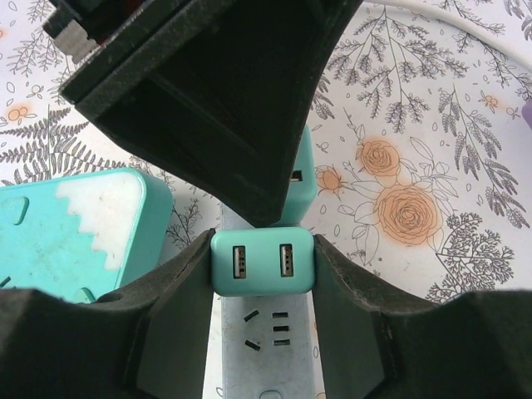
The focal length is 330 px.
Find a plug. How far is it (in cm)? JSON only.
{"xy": [268, 261], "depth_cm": 12.1}
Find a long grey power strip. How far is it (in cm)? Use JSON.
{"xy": [267, 355], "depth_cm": 15.6}
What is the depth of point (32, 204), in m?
0.167
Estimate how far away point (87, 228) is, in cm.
16.0
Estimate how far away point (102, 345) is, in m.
0.051
